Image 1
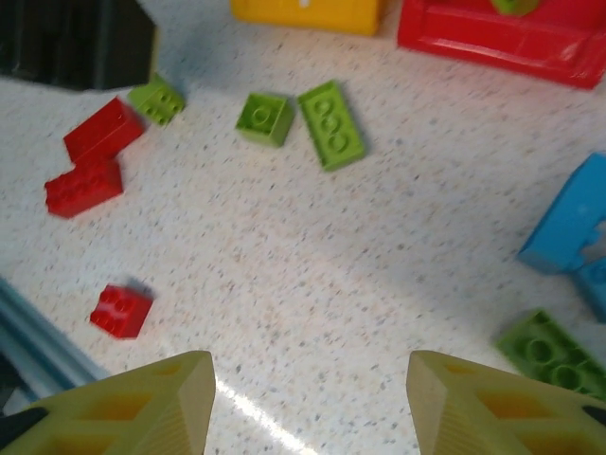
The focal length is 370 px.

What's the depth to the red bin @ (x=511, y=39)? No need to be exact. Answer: 21 centimeters
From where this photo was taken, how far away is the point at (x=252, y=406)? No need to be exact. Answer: 24 centimeters
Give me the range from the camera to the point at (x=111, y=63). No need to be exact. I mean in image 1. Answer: 20 centimeters
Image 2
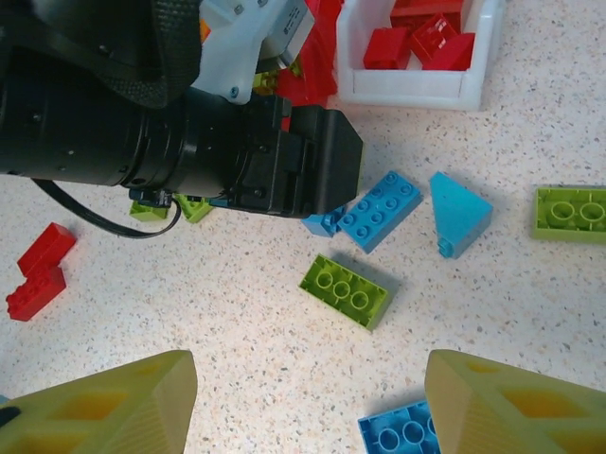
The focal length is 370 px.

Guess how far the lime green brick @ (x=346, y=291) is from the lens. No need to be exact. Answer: 29 centimeters
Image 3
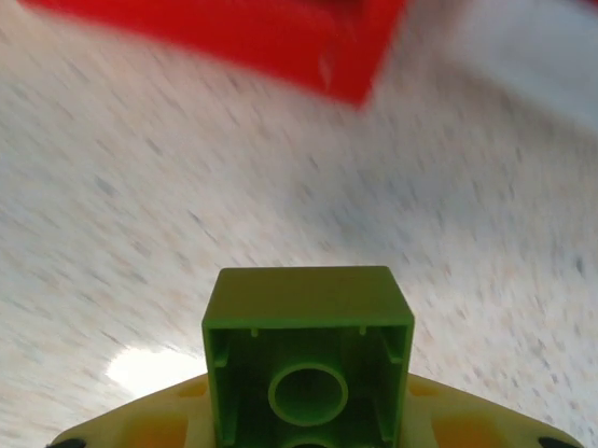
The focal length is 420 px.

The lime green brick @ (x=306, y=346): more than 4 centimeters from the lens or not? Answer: yes
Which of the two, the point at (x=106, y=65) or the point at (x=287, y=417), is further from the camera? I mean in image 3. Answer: the point at (x=106, y=65)
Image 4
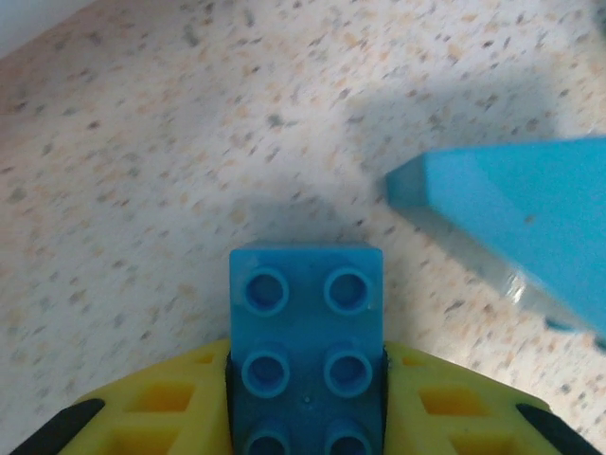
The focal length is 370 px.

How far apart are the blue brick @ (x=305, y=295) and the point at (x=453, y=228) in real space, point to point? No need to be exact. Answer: 3 centimeters
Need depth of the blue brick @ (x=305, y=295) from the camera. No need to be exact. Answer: 8 centimeters
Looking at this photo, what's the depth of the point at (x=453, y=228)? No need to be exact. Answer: 7 centimeters
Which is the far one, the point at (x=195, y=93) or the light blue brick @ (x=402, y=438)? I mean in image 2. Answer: the light blue brick @ (x=402, y=438)
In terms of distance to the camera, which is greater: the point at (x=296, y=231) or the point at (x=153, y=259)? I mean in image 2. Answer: the point at (x=153, y=259)
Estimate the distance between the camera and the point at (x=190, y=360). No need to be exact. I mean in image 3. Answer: 17 centimeters
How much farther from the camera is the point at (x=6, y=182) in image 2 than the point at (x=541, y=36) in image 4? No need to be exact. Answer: 47 centimeters
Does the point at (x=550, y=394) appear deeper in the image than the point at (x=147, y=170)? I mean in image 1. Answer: no
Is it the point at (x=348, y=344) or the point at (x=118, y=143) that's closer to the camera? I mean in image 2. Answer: the point at (x=118, y=143)
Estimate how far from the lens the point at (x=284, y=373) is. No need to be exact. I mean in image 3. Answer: 6 centimeters
